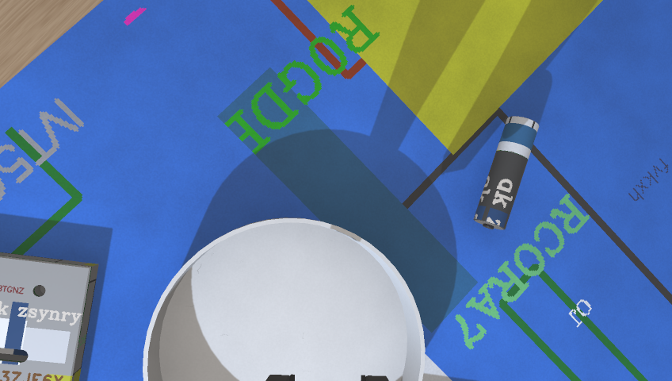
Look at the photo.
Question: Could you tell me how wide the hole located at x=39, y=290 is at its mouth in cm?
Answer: about 0.5 centimeters

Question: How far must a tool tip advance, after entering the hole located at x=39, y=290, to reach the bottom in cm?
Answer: about 0.6 centimeters

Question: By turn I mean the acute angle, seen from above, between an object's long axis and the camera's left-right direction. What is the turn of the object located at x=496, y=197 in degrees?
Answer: about 70°

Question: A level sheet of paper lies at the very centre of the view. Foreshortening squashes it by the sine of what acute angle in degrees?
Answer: about 81°

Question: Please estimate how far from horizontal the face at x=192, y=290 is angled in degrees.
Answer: about 0°

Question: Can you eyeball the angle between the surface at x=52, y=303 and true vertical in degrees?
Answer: about 90°

